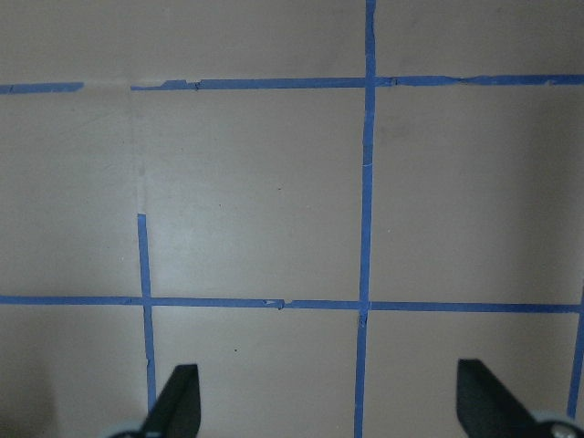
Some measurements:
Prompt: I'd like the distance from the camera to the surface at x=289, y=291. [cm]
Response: About 47.8 centimeters

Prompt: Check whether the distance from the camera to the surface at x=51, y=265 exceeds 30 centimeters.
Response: Yes

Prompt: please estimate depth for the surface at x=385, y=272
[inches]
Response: About 18.4 inches

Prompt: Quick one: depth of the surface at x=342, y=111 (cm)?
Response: About 44.1 centimeters

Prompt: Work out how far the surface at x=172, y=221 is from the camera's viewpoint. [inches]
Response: About 18.6 inches

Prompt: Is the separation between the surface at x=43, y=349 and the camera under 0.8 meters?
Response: Yes

